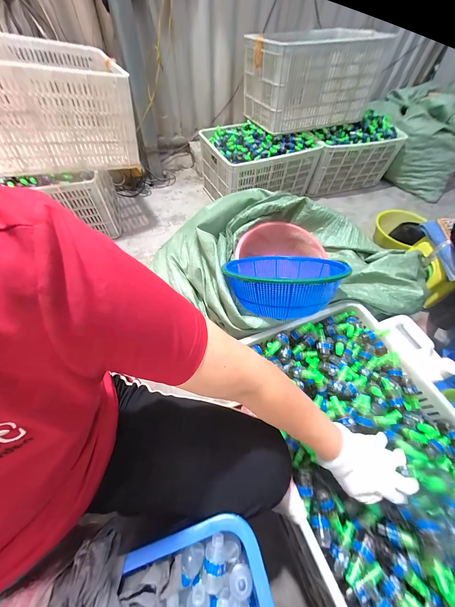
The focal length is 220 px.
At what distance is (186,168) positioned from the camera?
4.880 ft

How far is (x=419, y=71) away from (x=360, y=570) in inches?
112.21

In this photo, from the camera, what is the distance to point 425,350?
0.585m

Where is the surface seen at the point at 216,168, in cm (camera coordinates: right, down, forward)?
(-5.7, -71.6, 115.6)

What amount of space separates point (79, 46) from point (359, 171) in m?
1.513

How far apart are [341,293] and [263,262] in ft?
0.899

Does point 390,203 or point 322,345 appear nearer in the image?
point 322,345

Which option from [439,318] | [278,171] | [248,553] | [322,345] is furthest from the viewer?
[278,171]

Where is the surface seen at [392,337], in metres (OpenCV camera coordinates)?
(0.478, 0.099, 0.630)

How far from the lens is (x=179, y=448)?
359mm

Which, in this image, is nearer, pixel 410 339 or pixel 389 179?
pixel 410 339

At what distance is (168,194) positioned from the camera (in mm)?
1315

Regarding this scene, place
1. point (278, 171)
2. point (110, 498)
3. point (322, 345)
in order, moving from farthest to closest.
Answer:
point (278, 171) → point (322, 345) → point (110, 498)

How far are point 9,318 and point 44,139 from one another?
105.8 centimetres

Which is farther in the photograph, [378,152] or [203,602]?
[378,152]

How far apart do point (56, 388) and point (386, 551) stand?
574 mm

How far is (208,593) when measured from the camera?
0.291 m

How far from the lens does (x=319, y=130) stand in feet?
3.850

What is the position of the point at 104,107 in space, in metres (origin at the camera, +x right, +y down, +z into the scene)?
(-0.451, -0.719, 0.797)

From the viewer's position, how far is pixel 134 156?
984 mm

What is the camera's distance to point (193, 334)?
0.211m

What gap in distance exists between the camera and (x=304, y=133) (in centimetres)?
114.8

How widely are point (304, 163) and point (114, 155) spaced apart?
96.4cm
